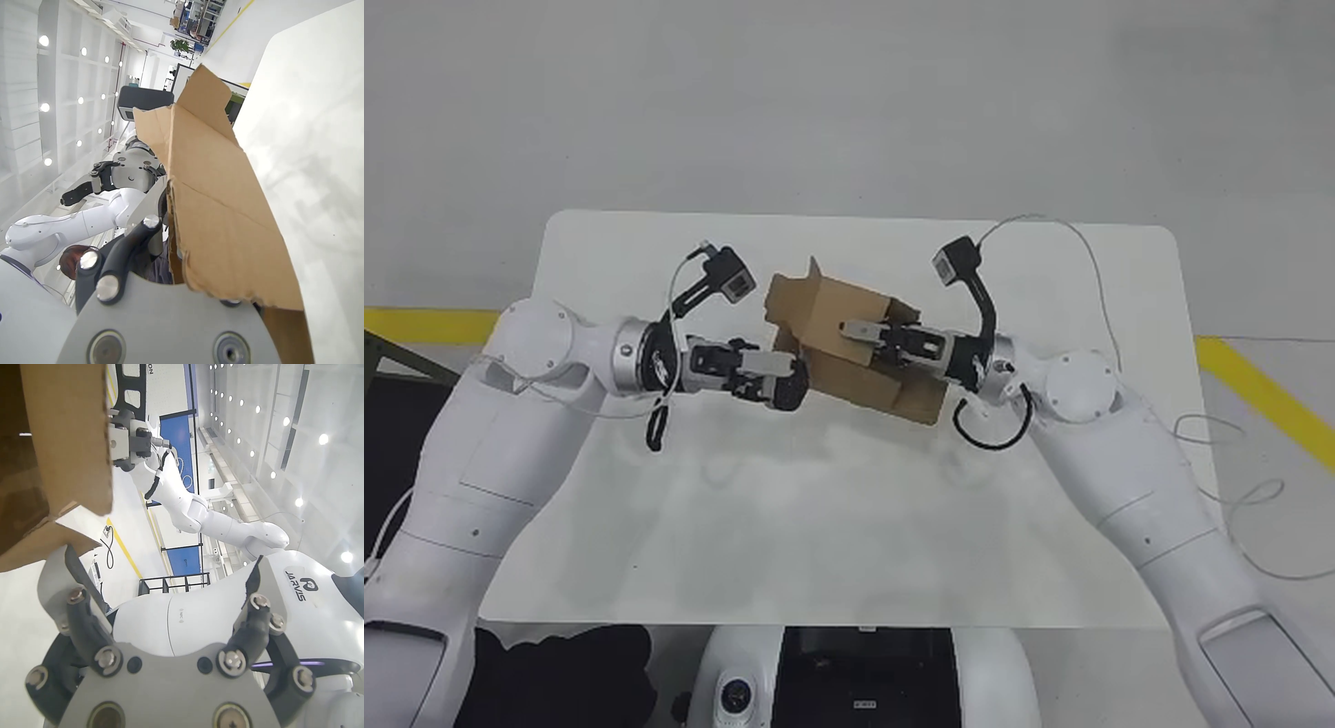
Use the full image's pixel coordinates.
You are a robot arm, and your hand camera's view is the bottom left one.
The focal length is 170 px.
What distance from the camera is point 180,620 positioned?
0.434 m

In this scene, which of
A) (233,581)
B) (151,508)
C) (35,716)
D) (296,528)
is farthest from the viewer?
(296,528)

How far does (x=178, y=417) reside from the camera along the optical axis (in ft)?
8.058

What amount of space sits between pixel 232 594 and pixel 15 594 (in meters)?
0.436

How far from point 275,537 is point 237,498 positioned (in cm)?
606.3

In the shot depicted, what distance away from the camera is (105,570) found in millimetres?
1644

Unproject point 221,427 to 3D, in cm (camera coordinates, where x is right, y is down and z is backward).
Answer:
(156.3, -466.0, -650.4)

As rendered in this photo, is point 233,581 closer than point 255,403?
Yes

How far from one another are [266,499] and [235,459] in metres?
2.224

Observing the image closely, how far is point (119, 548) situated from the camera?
2.044m

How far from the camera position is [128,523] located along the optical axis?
247.4cm

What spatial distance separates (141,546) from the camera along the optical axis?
2.958 m

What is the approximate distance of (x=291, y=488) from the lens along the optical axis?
15.198 ft

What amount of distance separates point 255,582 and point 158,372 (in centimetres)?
309.3

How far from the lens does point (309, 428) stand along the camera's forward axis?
12.249 ft

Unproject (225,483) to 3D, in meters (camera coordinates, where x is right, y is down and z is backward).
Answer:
(1.649, -2.419, -6.444)

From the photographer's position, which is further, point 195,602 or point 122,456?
point 195,602

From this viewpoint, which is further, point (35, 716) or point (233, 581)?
point (233, 581)

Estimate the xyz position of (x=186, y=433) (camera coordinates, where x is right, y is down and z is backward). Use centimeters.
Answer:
(7.6, -180.5, -262.1)

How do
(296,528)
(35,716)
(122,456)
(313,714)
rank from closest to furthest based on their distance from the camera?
(122,456)
(35,716)
(313,714)
(296,528)

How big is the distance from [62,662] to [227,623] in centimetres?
38.0

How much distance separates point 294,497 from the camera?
15.128 ft

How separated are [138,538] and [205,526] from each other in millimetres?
2487
